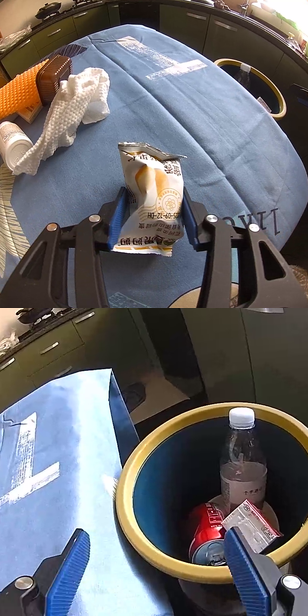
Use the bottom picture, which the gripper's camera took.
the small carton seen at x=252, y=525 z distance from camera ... 231 millimeters
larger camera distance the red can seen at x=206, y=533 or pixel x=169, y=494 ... pixel x=169, y=494
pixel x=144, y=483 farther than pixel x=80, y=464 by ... 45 millimeters
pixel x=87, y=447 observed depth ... 296 millimeters
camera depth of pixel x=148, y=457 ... 322 millimeters
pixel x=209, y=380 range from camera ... 1048 millimeters
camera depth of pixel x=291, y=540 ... 175 millimeters
